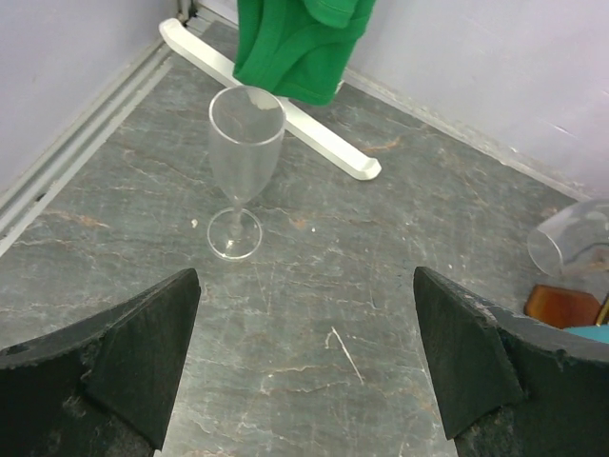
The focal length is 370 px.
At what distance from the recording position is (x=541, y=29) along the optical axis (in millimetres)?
435

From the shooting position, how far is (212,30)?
0.578m

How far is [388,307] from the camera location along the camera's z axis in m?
0.448

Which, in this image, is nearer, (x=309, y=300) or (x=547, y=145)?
(x=309, y=300)

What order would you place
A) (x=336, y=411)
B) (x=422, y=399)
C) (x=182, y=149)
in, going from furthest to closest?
(x=182, y=149) → (x=422, y=399) → (x=336, y=411)

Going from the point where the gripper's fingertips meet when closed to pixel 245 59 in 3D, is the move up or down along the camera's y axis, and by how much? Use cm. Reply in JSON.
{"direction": "up", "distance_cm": 20.6}

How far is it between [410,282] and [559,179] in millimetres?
331

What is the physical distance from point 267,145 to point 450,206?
1.200ft

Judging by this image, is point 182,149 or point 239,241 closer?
point 239,241

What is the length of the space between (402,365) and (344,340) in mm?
73

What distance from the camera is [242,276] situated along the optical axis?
423 mm

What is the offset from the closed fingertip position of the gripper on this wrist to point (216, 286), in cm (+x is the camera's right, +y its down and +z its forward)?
(-10.2, 4.5, 26.3)

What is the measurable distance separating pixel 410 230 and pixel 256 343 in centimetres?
25.0

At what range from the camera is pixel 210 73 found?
0.530 m

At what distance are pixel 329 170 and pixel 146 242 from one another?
25.1 cm

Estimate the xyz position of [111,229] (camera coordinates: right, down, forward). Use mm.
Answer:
(-221, 2, 411)

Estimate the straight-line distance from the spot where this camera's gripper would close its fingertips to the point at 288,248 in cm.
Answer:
30.2

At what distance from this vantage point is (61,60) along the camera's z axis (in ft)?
1.443

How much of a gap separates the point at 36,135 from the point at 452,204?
1.828ft

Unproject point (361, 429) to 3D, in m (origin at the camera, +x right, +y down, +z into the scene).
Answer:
(0.053, 0.210, 0.384)

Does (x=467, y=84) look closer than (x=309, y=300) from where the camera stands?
No

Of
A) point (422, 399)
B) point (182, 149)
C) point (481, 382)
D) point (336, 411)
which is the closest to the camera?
point (481, 382)

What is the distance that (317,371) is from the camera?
398 millimetres

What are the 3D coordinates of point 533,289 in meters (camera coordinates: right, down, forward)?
(0.308, 0.086, 0.509)

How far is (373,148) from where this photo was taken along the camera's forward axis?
54.8 cm

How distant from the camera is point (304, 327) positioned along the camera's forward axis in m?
0.415

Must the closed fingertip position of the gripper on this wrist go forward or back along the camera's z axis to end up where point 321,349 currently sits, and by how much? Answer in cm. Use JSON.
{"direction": "forward", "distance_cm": 26.0}
